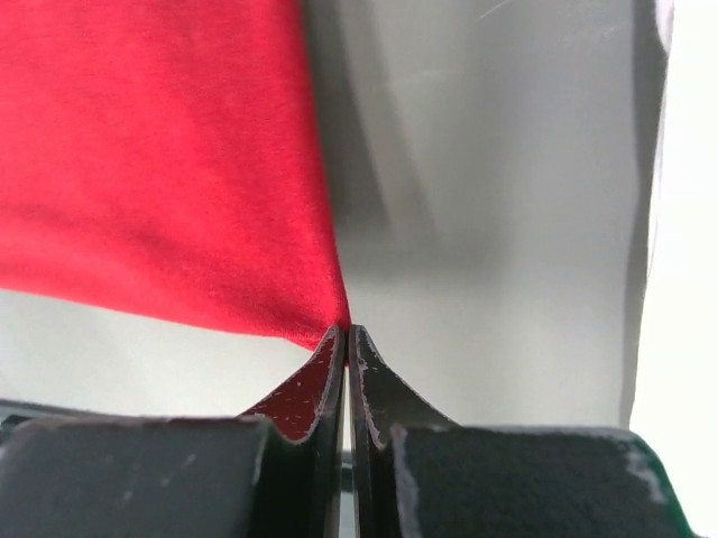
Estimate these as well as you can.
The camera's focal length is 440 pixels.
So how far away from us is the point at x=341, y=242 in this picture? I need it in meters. 0.174 m
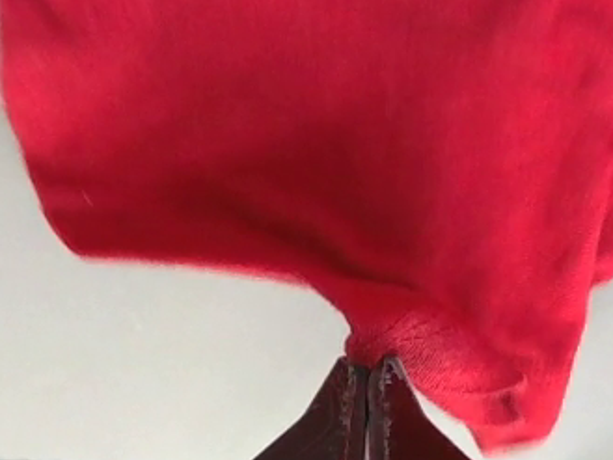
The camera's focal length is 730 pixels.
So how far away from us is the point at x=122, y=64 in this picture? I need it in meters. 0.158 m
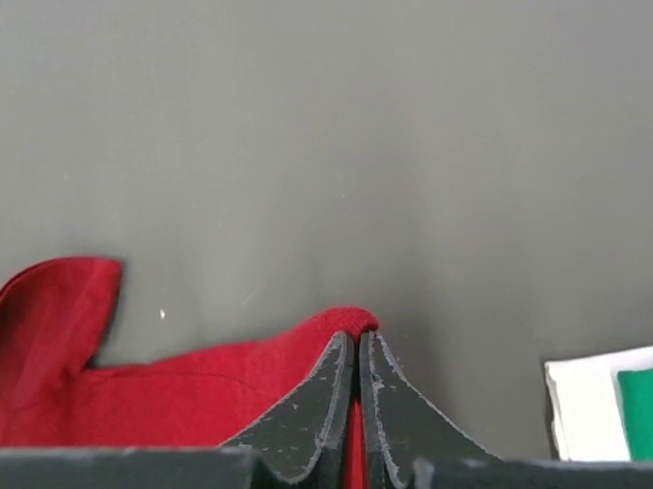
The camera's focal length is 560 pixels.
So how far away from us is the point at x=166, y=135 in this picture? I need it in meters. 0.457 m
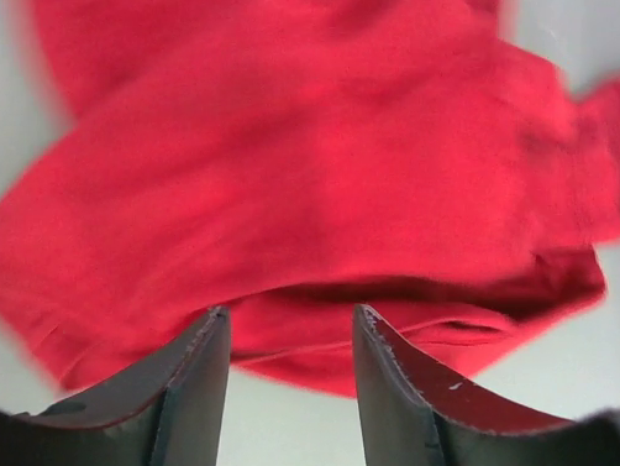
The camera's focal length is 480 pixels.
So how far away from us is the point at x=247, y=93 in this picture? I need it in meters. 0.211 m
